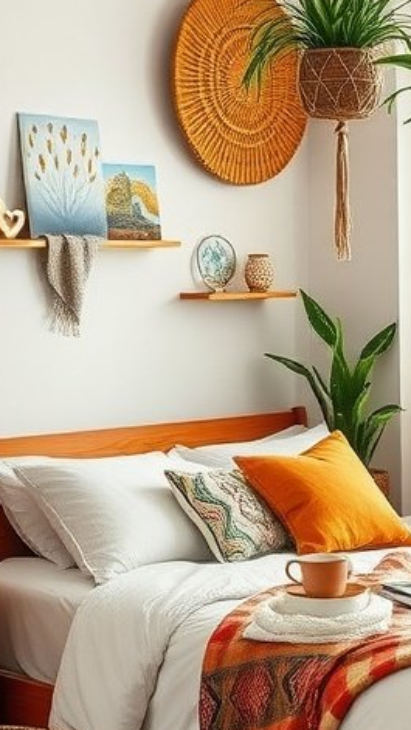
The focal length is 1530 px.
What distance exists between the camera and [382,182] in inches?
198

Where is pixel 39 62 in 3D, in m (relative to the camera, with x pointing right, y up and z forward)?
(-0.48, 0.88, 4.43)

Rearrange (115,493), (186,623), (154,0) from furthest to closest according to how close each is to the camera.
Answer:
(154,0) > (115,493) > (186,623)

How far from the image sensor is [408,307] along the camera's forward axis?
16.5 feet

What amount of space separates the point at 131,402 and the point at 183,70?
3.46 ft

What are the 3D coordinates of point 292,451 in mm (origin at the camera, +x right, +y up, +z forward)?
(262, -261, 4606)

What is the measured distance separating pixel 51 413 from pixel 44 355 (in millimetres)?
171

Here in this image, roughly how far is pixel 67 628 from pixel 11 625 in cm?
25

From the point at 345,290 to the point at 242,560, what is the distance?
4.74 ft

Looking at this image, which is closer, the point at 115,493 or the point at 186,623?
the point at 186,623

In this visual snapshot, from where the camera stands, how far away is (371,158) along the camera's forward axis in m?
5.06

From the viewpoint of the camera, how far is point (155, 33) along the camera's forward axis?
4755 mm

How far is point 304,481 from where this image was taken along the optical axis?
13.7 feet

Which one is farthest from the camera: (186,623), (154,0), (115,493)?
(154,0)

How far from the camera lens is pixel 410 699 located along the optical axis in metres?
2.74

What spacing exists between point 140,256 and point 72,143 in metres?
0.44

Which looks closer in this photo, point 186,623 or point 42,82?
point 186,623

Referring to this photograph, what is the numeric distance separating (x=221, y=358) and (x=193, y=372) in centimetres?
14

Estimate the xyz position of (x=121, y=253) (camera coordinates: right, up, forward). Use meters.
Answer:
(-0.26, 0.34, 4.66)

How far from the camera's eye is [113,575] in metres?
3.80

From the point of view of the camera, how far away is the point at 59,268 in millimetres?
4419

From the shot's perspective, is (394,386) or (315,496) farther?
(394,386)

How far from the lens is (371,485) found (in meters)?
4.34
